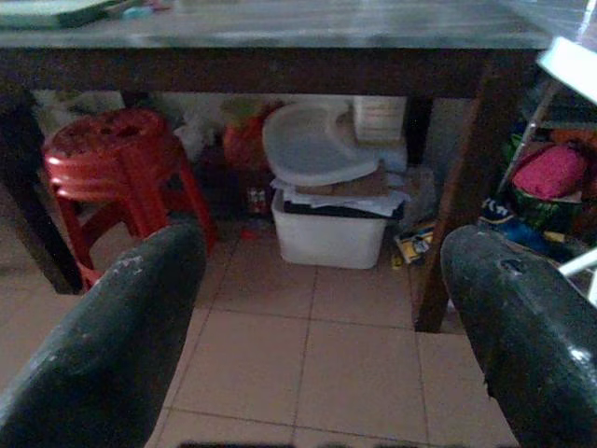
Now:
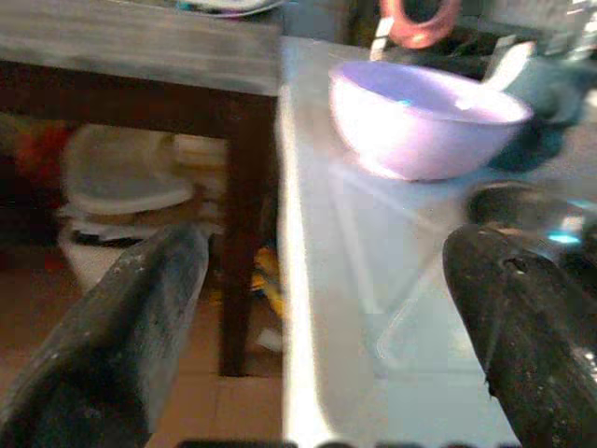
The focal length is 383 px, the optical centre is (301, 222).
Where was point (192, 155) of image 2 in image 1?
[372, 131]
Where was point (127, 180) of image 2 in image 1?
[320, 156]
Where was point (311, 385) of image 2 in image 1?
out of view
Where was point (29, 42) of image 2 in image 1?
[334, 29]
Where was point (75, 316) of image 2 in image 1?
on the gripper
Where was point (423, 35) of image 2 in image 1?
out of view
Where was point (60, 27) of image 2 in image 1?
[333, 17]
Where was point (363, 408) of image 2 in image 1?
out of view
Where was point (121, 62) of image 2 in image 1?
[410, 35]
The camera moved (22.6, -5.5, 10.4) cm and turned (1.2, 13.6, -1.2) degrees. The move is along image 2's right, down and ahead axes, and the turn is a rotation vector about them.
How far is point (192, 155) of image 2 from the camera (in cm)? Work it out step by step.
In image 1: (372, 131)
Lens distortion: small
Corrected for the turn = (372, 131) rotated by (-1.2, -13.6, 1.2) degrees = (282, 141)
Disparity in x = 282 - 192 = 90 px
Pixels from centre = 282 - 301 = -19 px
Depth = (focal length × move right - pixels from centre × move ahead) / disparity = (383 × 22.6 - (-19) × 10.4) / 90 = (8655.8 - (-197.6)) / 90 = 8853.4 / 90 = 98.4 cm
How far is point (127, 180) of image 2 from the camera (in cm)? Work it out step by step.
In image 1: (320, 156)
Lens distortion: small
Corrected for the turn = (320, 156) rotated by (-1.2, -13.6, 1.2) degrees = (230, 163)
Disparity in x = 230 - 127 = 103 px
Pixels from centre = 230 - 301 = -71 px
Depth = (focal length × move right - pixels from centre × move ahead) / disparity = (383 × 22.6 - (-71) × 10.4) / 103 = (8655.8 - (-738.4)) / 103 = 9394.2 / 103 = 91.2 cm
